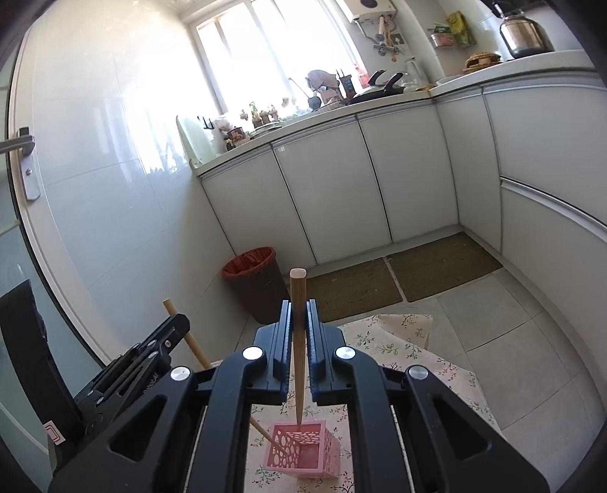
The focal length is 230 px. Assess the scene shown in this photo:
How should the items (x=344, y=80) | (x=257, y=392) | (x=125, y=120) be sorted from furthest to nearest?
(x=344, y=80)
(x=125, y=120)
(x=257, y=392)

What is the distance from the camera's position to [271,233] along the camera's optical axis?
116.1 cm

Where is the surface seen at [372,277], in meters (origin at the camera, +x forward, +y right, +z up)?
(1.084, 0.351, -0.129)

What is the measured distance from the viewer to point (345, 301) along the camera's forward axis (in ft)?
3.297

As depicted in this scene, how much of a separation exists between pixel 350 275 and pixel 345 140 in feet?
2.142

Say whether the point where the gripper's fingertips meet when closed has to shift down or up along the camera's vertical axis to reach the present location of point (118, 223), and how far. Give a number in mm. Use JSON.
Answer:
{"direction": "up", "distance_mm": 119}

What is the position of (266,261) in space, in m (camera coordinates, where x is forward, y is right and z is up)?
(0.958, -0.134, -0.043)

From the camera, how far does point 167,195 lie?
80.9cm

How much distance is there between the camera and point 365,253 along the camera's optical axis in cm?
118.9

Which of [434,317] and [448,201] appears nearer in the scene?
[434,317]

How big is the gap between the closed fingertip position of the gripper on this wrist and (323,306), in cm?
93.7

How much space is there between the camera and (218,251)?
1086mm

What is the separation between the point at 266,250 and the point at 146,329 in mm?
665

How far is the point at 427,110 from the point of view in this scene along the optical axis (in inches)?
32.04

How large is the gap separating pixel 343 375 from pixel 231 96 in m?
1.894

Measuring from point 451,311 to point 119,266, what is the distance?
3.622ft

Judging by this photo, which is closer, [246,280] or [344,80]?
[246,280]

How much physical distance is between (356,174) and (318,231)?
0.335 metres

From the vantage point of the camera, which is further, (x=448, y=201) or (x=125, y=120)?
(x=448, y=201)

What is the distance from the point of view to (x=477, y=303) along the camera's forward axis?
66.7 centimetres

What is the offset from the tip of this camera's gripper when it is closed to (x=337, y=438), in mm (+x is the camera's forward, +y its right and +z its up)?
(155, 60, -267)

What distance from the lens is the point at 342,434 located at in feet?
0.942

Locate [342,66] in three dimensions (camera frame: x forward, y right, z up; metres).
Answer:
(1.248, 0.306, 1.299)

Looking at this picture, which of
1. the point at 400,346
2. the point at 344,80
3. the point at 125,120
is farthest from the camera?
the point at 344,80

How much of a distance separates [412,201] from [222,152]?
3.762 feet

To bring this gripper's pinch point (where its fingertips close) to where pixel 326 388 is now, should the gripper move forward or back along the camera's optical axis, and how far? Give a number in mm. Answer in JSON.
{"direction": "back", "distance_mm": 64}

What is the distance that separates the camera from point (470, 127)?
623 mm
